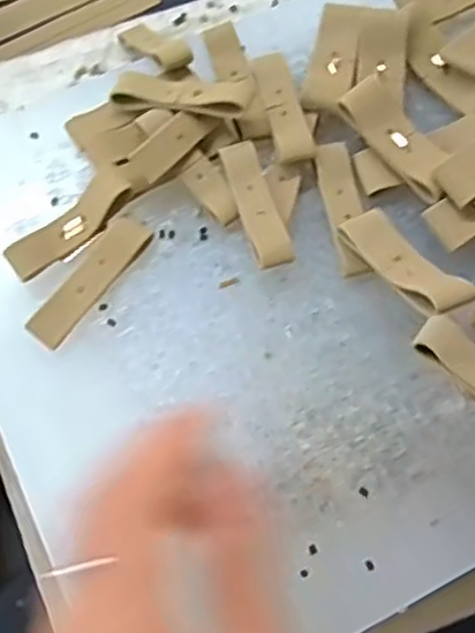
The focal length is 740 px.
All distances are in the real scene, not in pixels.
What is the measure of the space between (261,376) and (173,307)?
0.152 feet

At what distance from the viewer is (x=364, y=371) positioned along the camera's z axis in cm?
30.1

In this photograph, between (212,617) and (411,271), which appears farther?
(411,271)

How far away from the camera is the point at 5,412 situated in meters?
0.291

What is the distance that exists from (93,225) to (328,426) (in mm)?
126

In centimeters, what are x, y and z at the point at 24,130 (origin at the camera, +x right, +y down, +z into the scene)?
(-9.6, -8.4, 33.1)

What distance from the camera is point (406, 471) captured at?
289 millimetres

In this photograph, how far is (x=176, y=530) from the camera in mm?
211

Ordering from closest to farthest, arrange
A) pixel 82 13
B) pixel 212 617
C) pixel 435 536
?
1. pixel 212 617
2. pixel 435 536
3. pixel 82 13

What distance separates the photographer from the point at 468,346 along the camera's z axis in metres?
0.259

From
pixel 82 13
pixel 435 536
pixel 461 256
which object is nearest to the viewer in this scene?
pixel 435 536

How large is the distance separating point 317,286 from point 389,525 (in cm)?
9.8

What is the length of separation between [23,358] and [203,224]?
93 millimetres

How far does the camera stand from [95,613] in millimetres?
197

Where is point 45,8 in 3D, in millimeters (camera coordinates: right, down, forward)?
(-107, -172, 405)

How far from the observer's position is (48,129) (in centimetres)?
33.0

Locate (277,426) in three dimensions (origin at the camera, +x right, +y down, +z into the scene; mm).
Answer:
(16, 43, 293)

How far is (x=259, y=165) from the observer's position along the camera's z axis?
1.041ft

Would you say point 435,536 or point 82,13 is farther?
point 82,13

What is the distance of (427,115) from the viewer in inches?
13.29

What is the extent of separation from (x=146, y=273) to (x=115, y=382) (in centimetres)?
4.7

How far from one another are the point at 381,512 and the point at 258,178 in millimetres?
143

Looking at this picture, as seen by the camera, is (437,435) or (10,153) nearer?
(437,435)
